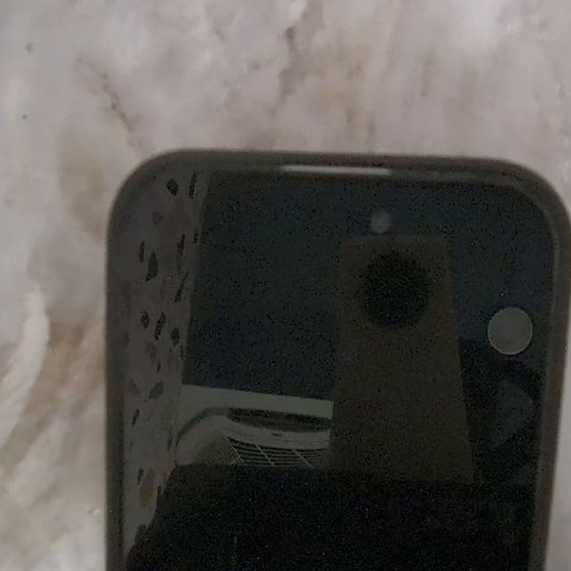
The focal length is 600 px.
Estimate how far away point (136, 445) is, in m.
0.106
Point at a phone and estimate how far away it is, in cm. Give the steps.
Location: (404, 525)
Edges: (108, 514), (547, 518)
Size in pixels = √((547 - 108)² + (518 - 514)²) = 439 px
Physical size ≈ 7.8 cm
Distance = focal length × physical size / size in pixels = 600 × 7.8 / 439 = 10.7 cm
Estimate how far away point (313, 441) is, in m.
0.103
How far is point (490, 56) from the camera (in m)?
0.098
